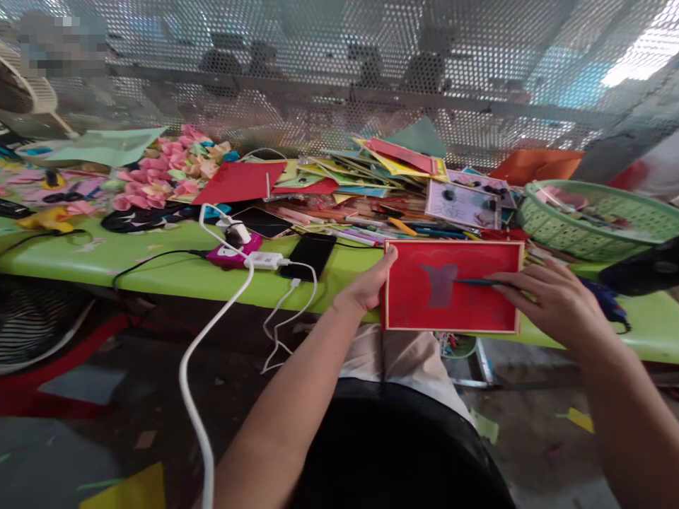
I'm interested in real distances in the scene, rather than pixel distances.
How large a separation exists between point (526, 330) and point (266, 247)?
476 millimetres

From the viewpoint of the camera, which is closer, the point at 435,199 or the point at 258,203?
the point at 435,199

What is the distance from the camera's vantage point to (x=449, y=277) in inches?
13.20

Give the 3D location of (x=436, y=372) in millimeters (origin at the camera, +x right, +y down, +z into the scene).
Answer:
(220, 355, 495)

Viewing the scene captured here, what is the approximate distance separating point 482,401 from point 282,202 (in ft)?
4.282

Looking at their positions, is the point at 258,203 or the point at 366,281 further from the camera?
the point at 258,203

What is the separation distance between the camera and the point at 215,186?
0.580m

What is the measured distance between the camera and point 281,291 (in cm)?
37.6

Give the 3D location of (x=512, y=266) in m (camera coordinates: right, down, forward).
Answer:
(0.253, 0.024, 0.317)

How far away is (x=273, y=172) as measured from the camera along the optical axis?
61.1 centimetres

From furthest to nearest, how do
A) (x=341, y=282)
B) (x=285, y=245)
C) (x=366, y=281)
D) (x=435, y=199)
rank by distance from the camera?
(x=435, y=199)
(x=285, y=245)
(x=341, y=282)
(x=366, y=281)

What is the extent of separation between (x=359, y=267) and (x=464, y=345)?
1029mm

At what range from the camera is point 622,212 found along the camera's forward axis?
1.785 ft

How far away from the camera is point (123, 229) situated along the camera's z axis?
1.564 feet

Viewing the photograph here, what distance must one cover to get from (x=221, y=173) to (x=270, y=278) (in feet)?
1.539

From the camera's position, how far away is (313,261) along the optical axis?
0.419m

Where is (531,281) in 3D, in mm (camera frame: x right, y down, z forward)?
(231, 44, 259)

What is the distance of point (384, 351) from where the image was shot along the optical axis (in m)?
0.583

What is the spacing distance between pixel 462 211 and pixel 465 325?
34.1 cm

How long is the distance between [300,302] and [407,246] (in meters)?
0.206

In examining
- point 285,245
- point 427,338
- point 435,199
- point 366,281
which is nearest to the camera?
point 366,281

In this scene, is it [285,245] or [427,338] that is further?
[427,338]

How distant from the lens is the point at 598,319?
9.13 inches
